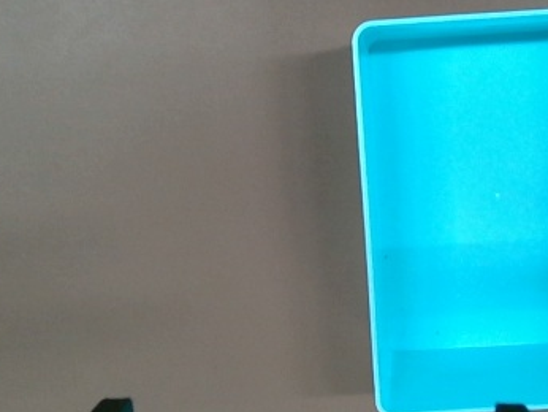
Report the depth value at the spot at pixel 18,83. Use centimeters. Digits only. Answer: 55.3
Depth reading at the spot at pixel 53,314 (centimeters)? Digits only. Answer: 59.8
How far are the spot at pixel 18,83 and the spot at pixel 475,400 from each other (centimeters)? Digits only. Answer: 46.6
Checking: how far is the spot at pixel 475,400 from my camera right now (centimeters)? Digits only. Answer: 48.0
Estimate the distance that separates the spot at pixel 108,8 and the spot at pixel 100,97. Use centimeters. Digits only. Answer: 7.4
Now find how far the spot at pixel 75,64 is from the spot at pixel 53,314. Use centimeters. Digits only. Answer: 22.9
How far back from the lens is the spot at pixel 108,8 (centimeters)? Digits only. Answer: 52.7
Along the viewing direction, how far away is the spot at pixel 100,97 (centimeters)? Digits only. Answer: 54.5
